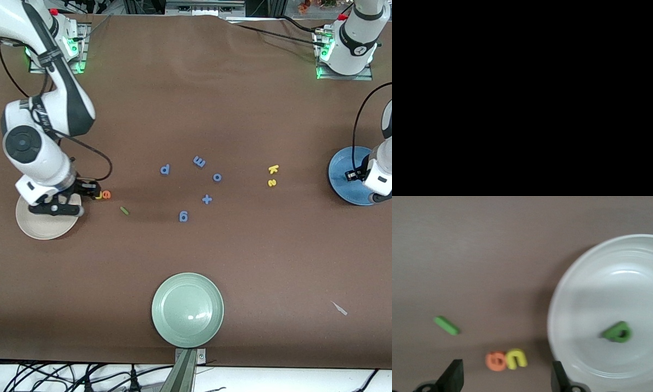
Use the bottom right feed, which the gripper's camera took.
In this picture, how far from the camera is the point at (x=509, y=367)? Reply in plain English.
That's 24.9 centimetres.
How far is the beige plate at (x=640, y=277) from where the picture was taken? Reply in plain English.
Looks like 23.7 centimetres.
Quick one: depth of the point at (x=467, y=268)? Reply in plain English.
Looks like 23.7 centimetres.
